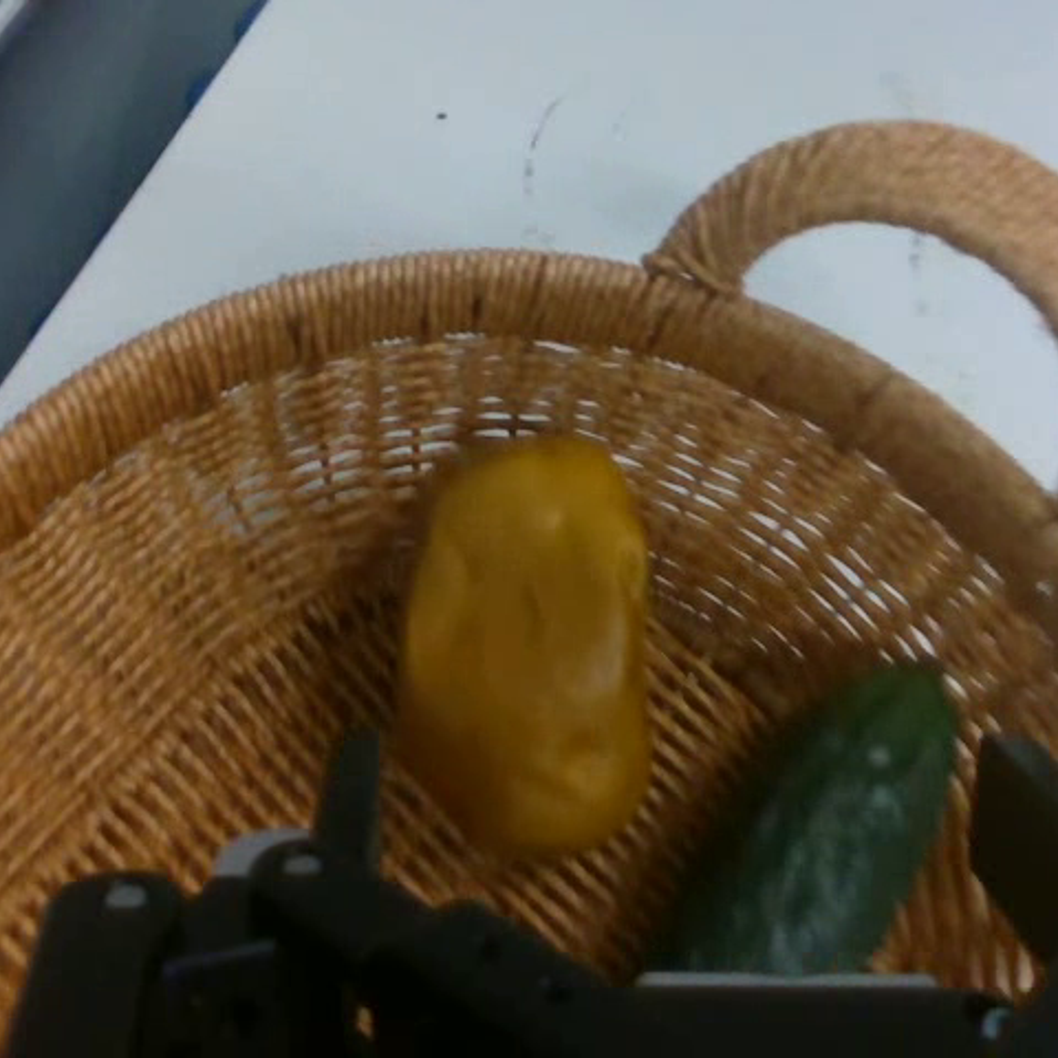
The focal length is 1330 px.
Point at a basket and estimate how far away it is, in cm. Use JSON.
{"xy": [100, 662], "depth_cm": 30.3}
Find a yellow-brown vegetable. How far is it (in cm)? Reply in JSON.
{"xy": [525, 737], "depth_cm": 26.4}
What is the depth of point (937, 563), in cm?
28.5
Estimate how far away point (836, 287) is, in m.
0.39
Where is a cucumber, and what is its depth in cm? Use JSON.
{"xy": [805, 891], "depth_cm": 26.1}
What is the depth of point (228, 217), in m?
0.39
